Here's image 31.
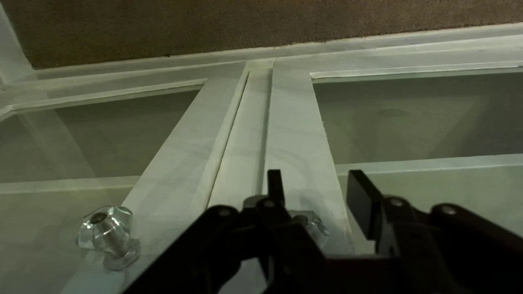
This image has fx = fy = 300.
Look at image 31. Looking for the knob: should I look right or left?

left

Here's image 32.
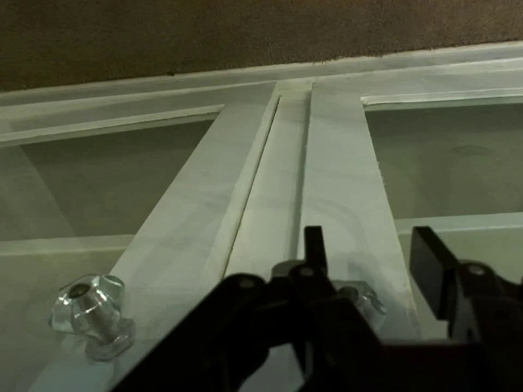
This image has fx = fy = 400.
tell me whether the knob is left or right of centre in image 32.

left

